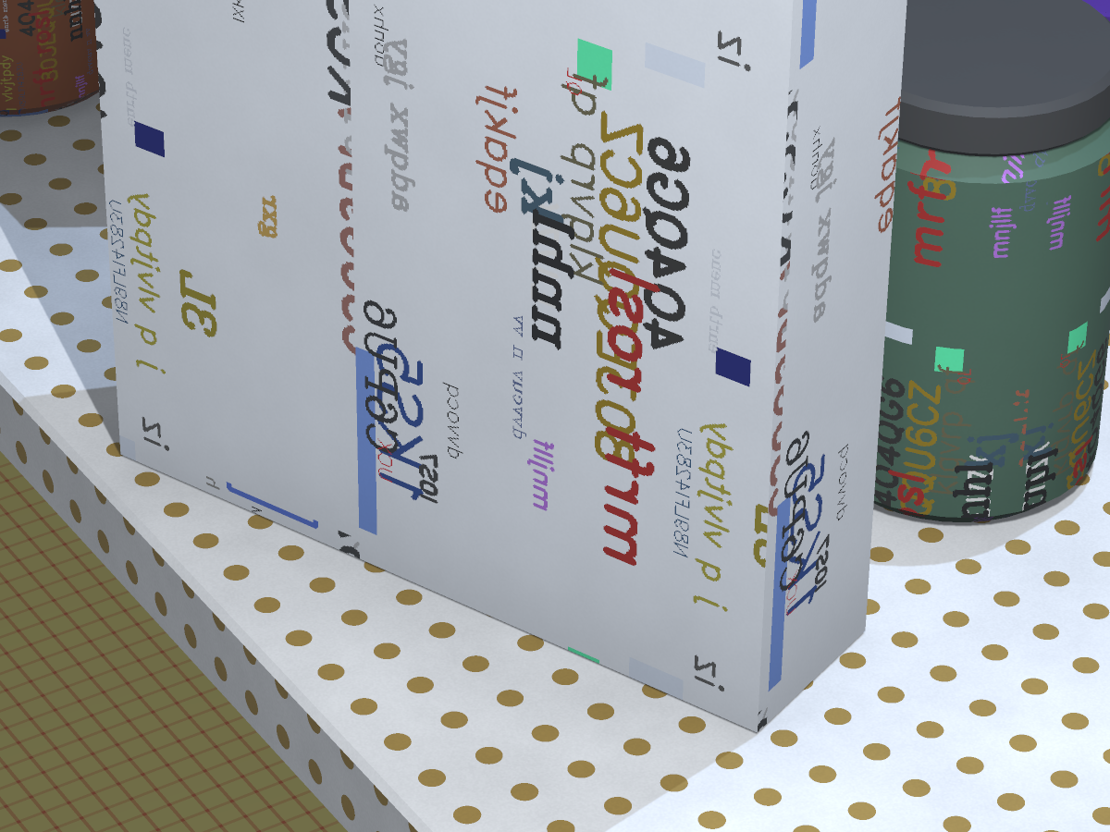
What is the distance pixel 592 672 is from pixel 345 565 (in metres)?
0.082

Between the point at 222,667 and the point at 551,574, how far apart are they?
0.099 meters

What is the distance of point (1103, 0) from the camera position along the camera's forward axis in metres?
1.412

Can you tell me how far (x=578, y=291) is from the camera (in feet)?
3.468

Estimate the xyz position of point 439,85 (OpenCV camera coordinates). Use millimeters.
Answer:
(-29, -83, 1051)

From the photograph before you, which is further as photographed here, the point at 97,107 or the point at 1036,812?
the point at 97,107

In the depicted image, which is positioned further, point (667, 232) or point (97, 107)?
point (97, 107)

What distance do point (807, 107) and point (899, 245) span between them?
0.132 metres

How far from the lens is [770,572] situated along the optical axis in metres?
1.068

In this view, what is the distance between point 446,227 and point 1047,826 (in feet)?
0.707

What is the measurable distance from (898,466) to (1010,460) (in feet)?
0.101

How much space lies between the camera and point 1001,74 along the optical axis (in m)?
1.111

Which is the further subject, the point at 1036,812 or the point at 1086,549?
the point at 1086,549

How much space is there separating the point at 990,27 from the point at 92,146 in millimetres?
334

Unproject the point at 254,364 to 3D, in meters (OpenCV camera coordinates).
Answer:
(-0.081, -0.014, 1.143)

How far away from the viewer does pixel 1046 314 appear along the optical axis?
1132 millimetres

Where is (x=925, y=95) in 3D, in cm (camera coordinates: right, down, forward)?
(9.7, -8.4, 110.1)

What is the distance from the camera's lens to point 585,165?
1.035m

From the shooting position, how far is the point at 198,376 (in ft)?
3.803

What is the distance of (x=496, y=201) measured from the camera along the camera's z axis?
105.9 cm

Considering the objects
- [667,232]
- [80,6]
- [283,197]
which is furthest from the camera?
[80,6]

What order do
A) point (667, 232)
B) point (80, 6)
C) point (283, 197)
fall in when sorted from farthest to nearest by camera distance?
point (80, 6), point (283, 197), point (667, 232)

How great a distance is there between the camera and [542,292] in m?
1.065
